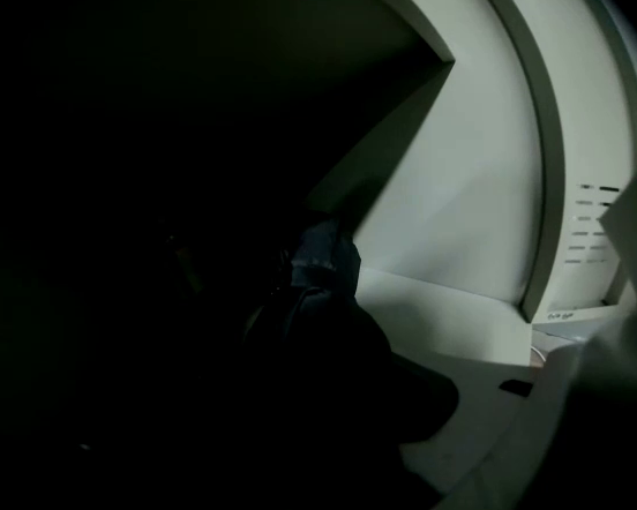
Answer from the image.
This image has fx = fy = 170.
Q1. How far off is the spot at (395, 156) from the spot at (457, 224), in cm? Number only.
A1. 7.8

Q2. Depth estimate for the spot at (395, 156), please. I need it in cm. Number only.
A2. 13.5

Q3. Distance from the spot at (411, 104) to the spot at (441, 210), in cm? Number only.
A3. 8.9

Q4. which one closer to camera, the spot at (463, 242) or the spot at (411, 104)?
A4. spot at (411, 104)

